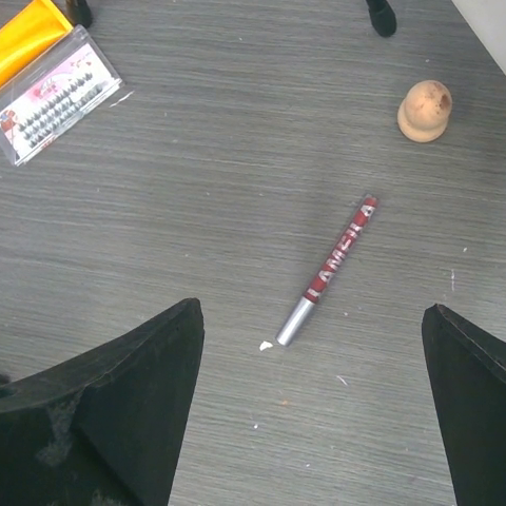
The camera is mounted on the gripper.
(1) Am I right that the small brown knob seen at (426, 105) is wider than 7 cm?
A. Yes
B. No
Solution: B
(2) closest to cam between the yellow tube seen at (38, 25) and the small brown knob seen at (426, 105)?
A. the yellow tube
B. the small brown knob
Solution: B
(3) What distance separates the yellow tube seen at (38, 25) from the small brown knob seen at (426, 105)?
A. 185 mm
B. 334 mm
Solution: B
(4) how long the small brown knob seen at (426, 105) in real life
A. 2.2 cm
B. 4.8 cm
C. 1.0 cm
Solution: B
